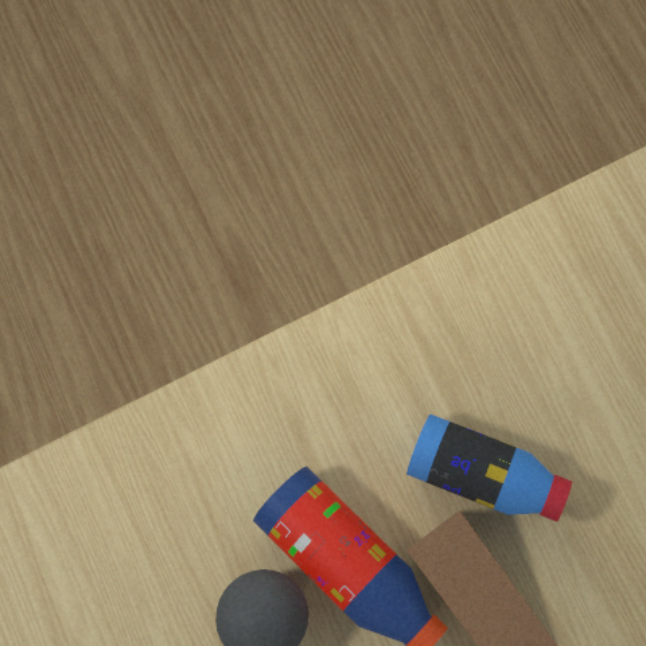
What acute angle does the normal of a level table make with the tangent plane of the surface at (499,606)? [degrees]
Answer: 69°
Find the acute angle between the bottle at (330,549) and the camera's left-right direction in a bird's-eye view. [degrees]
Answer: 44°
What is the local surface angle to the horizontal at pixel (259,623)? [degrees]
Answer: 8°
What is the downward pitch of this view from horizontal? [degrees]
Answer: 77°
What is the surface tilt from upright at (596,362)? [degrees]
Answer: 90°
